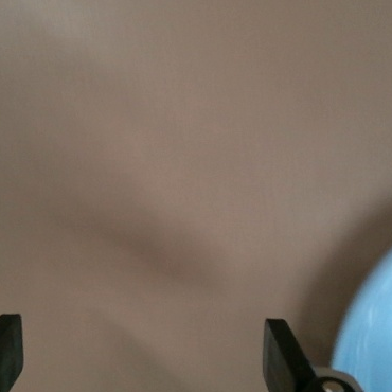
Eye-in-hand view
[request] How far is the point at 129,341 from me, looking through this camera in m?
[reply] 0.216 meters
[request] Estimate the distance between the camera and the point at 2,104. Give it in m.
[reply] 0.200 meters
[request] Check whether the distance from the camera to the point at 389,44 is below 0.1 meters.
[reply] No
